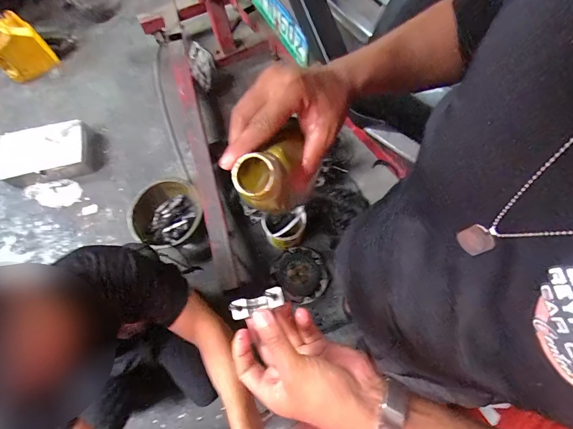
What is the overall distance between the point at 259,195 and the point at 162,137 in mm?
1706

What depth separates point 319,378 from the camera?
10.94 inches

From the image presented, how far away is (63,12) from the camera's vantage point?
1830mm

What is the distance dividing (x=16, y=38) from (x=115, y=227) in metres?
1.113

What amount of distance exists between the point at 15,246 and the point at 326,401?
1.827m

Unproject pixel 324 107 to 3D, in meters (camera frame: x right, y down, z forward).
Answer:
(0.037, -0.103, 0.316)

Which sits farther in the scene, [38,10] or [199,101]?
[38,10]

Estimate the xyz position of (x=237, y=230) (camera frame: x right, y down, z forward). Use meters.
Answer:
(-0.219, 0.073, 1.470)

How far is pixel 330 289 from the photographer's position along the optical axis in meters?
1.469

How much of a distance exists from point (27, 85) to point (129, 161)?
0.890m

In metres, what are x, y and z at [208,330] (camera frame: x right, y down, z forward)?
(-0.171, 0.255, 0.722)

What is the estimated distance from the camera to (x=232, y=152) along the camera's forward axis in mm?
286

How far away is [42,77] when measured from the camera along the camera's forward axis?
1.942 metres

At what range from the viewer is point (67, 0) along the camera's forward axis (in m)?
1.766

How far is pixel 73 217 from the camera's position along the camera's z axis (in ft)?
5.349

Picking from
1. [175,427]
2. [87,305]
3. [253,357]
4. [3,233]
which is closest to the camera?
[253,357]

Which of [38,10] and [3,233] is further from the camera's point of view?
[38,10]

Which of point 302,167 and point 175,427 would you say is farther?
point 175,427

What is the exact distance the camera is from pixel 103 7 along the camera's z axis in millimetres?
1824

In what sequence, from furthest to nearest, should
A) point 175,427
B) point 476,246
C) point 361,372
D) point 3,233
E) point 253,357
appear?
1. point 3,233
2. point 175,427
3. point 253,357
4. point 361,372
5. point 476,246

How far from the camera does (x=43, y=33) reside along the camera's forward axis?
1835mm

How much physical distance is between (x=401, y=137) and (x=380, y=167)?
52.2 cm

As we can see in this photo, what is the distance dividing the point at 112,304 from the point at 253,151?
0.681 metres
